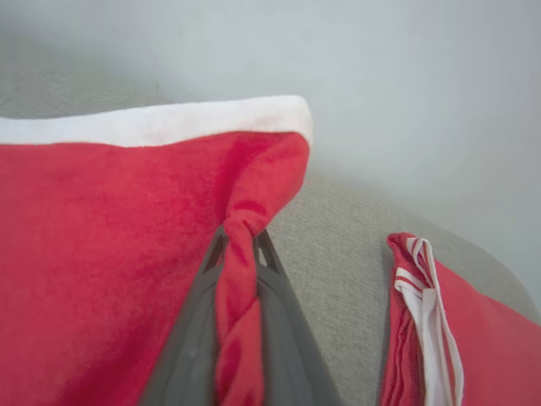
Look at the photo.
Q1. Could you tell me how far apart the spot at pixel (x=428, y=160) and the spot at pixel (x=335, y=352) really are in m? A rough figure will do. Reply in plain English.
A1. Best guess: 0.31 metres.

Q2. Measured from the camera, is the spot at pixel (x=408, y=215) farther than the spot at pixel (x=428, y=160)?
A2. no

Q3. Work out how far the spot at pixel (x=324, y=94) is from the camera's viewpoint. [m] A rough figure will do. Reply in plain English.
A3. I'd say 0.36 metres.

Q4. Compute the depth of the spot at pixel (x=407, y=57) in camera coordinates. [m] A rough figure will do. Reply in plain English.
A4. Maybe 0.32 metres.

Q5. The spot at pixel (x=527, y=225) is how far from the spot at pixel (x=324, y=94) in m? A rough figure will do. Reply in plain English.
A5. I'd say 0.35 metres.

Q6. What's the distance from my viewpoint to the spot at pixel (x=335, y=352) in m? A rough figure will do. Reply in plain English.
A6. 0.17 metres.

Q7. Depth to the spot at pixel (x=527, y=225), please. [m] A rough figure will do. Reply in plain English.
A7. It's 0.41 metres away.

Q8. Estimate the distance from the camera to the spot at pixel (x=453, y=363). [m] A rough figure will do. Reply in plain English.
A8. 0.15 metres from the camera.

